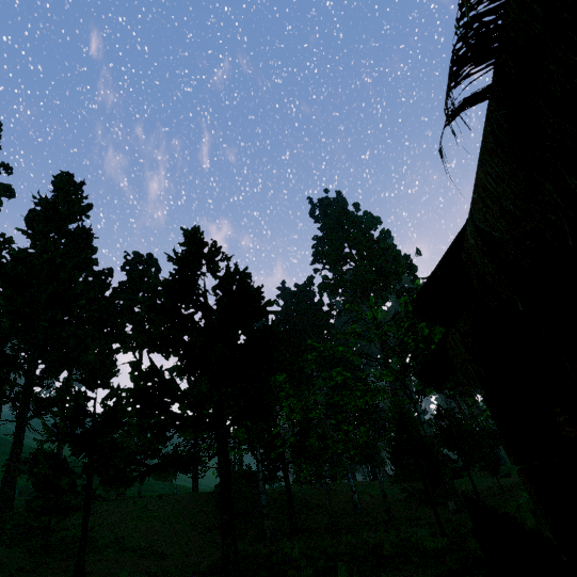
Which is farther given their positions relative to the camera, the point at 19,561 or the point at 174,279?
the point at 19,561

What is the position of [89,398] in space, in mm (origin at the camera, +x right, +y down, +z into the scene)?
(-9801, 5396, 16625)

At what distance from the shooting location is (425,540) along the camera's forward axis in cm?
782

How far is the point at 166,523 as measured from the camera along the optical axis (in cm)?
2143

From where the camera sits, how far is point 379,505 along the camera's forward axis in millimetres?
36070

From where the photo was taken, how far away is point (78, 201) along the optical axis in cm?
3852

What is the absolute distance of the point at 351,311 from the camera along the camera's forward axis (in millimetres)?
55709

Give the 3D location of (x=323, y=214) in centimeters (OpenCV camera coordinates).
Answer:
(700, -1454, 6774)

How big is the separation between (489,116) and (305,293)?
219 feet

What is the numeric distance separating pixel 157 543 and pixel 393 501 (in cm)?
1574

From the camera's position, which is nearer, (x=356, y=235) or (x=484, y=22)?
(x=484, y=22)

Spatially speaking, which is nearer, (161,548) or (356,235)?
(161,548)

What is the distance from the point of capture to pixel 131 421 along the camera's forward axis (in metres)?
15.4

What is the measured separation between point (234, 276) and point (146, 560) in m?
16.4

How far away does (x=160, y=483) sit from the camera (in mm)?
62609

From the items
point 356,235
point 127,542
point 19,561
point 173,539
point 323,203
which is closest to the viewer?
point 19,561

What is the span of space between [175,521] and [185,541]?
4.76 feet

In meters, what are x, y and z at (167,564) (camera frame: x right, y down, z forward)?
(-5.27, 12.11, 14.65)

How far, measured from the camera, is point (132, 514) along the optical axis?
21835 mm

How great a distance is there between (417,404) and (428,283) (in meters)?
22.1

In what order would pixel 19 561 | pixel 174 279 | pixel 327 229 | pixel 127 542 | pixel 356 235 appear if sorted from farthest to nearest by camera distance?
1. pixel 327 229
2. pixel 356 235
3. pixel 127 542
4. pixel 19 561
5. pixel 174 279

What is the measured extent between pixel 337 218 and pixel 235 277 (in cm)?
5614

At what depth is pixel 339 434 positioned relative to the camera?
2434 centimetres
